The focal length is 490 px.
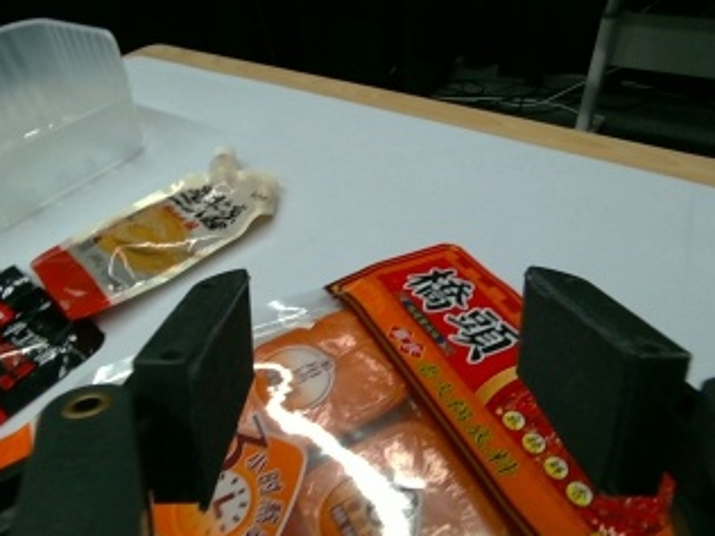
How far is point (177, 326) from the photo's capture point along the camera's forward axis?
3.08 inches

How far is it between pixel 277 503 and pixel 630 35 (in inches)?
66.18

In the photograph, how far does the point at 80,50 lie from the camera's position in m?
0.412

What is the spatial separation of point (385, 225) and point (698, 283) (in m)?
0.175

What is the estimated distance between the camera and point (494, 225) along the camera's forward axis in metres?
0.311

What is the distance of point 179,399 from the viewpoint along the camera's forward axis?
6.8 centimetres

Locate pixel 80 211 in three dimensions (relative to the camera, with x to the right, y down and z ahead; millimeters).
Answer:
(-208, -42, 362)

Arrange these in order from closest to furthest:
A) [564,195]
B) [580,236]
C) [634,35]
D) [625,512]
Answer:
[625,512] → [580,236] → [564,195] → [634,35]

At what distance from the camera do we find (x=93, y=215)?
35.8 cm

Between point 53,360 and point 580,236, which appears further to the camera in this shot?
point 580,236

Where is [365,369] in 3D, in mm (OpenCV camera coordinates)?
(3, 44, 213)

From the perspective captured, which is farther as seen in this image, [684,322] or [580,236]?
[580,236]

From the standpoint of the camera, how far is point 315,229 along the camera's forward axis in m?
0.322

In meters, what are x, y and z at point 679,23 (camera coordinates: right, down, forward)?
(0.876, -0.665, 1.351)

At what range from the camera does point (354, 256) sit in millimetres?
299

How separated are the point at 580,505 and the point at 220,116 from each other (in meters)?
0.423

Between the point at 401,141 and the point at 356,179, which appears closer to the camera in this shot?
the point at 356,179

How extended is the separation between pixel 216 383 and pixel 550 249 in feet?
0.833

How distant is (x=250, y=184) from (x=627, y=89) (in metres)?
2.010

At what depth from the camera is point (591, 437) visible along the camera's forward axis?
0.257 feet

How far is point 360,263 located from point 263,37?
1.469 metres

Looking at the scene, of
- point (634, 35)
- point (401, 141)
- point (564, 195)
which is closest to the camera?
point (564, 195)

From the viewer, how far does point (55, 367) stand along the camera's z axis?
0.249 m
